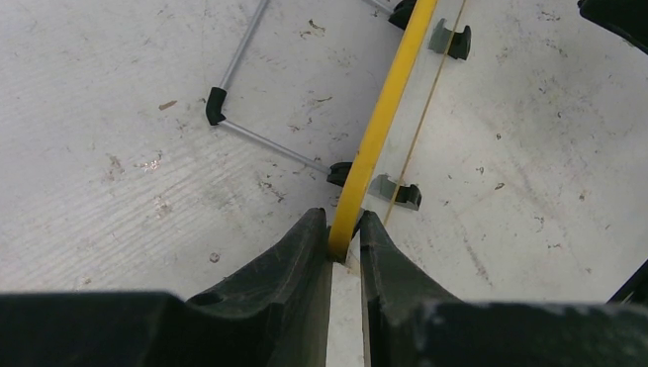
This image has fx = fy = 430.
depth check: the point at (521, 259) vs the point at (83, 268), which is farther point at (521, 259)
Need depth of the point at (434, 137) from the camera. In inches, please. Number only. 14.0
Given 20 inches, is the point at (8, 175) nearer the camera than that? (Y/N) Y.
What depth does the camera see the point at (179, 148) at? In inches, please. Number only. 11.8
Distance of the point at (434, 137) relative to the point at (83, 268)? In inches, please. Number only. 10.7
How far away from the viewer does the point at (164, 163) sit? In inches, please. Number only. 11.7
